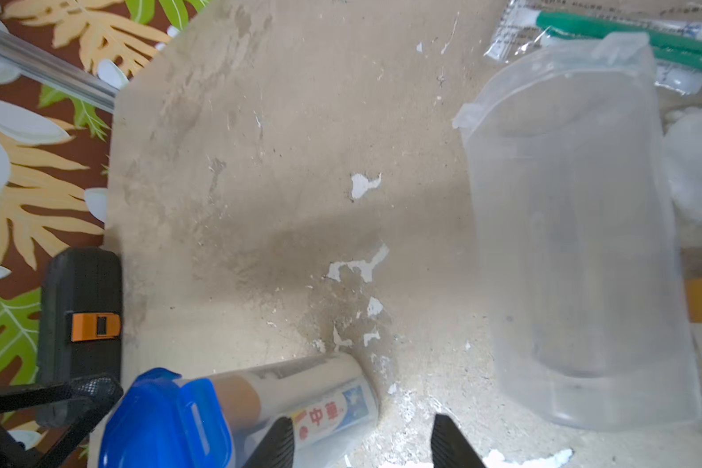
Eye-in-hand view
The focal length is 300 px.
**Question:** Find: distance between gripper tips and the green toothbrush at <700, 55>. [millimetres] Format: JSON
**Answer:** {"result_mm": 227}

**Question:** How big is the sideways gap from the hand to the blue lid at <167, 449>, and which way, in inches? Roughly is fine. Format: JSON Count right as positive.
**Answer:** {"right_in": -3}

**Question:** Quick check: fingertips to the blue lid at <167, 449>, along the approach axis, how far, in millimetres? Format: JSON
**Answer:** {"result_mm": 12}

